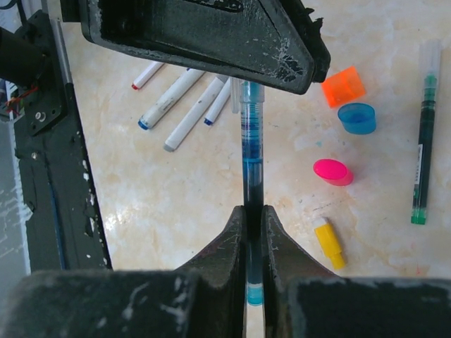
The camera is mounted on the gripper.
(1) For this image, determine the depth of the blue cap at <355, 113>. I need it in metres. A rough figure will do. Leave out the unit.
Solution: 0.23
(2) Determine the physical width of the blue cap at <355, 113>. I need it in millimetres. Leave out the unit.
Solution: 26
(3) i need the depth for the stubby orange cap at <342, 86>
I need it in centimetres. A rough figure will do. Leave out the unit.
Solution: 25
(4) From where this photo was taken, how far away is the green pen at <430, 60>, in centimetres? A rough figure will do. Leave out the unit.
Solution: 24
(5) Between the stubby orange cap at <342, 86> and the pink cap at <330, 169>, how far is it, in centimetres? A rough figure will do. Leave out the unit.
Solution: 7
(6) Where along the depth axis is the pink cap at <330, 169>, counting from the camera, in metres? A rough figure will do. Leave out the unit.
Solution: 0.22
